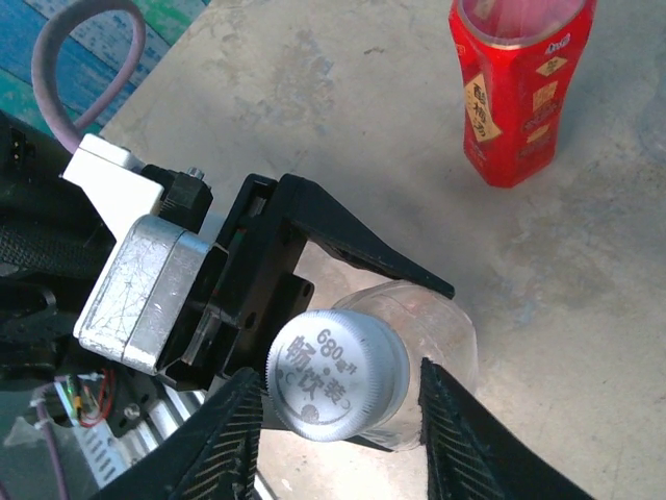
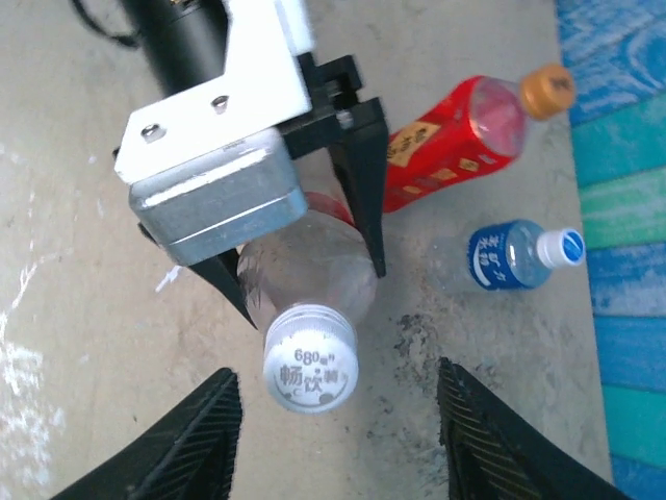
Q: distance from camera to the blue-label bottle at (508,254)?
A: 0.347 meters
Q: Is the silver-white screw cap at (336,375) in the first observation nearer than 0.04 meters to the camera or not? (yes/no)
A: No
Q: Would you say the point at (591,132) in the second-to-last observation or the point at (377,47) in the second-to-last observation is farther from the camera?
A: The point at (377,47) in the second-to-last observation
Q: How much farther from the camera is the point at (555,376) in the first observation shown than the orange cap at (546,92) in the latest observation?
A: 0.061 meters
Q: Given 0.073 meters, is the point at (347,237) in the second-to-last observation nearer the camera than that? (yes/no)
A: No
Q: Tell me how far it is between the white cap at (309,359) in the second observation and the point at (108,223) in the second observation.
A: 0.269 meters
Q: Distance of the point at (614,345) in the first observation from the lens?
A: 0.292 meters
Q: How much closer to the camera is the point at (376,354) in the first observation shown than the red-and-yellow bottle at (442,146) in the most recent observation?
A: 0.205 meters
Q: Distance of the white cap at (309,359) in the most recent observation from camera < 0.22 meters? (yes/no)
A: Yes
